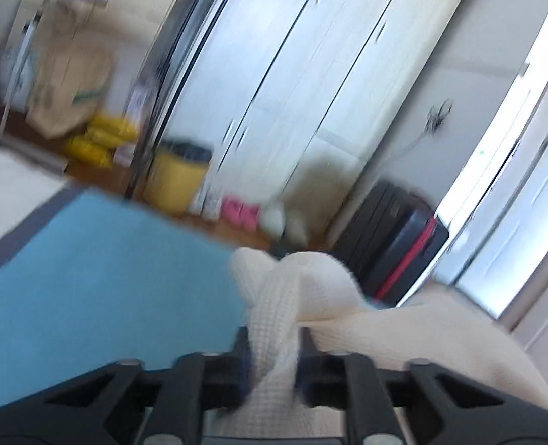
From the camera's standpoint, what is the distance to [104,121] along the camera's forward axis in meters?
1.466

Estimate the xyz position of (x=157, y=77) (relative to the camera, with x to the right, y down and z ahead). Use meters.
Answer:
(-0.516, -0.657, 1.545)

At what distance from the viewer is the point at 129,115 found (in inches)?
61.95

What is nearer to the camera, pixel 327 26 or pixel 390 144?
pixel 327 26

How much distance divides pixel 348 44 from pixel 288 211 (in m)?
0.893

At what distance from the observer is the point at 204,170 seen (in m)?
1.418

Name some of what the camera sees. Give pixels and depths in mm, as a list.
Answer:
- blue bed cover [75, 290]: 305 mm

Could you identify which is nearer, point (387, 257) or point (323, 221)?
point (387, 257)

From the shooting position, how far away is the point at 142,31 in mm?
1467

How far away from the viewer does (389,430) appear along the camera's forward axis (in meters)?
0.063

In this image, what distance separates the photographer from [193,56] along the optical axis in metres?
1.450

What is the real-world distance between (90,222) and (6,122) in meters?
1.199

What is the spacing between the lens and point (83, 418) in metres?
0.063

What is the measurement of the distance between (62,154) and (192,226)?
0.637 meters

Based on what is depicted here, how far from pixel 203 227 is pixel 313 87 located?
2.674 ft

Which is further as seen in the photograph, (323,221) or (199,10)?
(323,221)

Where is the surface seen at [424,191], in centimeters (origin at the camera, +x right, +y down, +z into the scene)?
(61.5, -13.4, 146.2)

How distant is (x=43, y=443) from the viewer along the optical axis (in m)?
0.053
